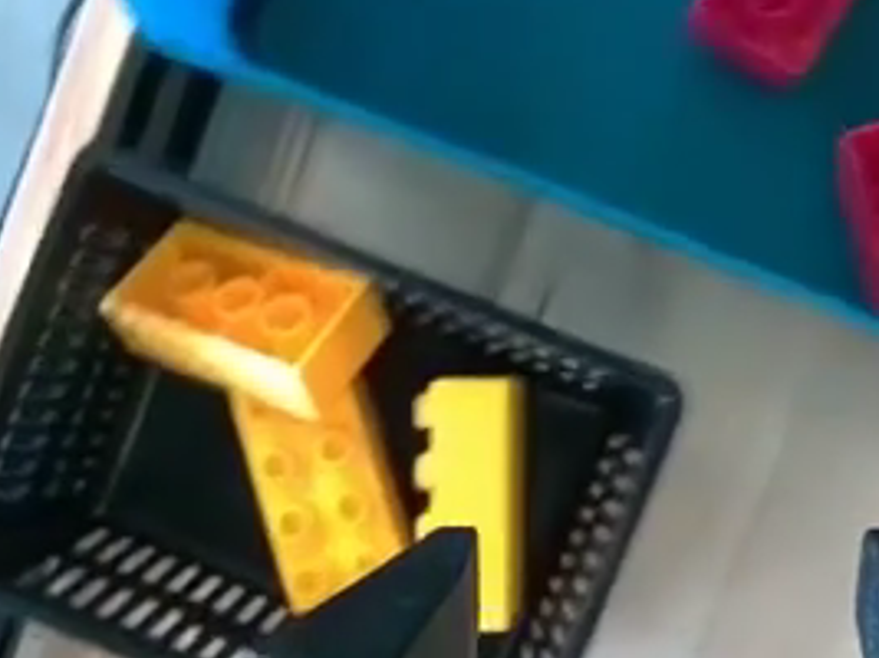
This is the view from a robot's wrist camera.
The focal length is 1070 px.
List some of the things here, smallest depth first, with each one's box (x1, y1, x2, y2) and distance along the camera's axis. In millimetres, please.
yellow toy brick: [99, 220, 388, 418], 266 mm
yellow toy brick: [415, 378, 527, 632], 272 mm
yellow toy brick: [230, 385, 405, 615], 283 mm

